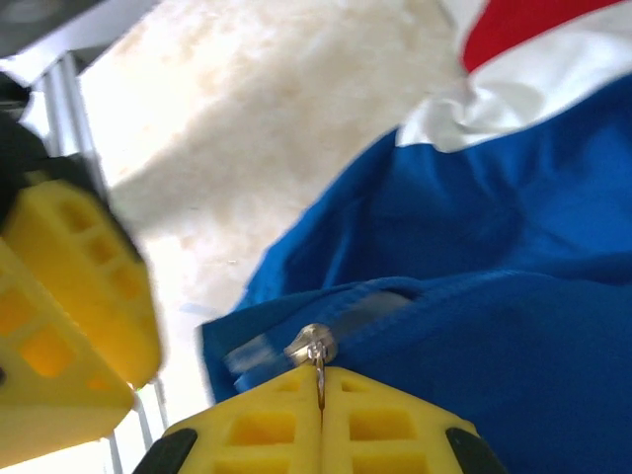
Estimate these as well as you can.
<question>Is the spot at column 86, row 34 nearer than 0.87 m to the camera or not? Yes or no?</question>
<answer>yes</answer>
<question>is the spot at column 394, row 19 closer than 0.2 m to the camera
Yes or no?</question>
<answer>no</answer>
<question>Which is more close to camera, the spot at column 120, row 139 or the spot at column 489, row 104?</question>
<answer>the spot at column 489, row 104</answer>
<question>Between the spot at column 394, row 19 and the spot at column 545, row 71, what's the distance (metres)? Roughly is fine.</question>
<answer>0.14 m</answer>
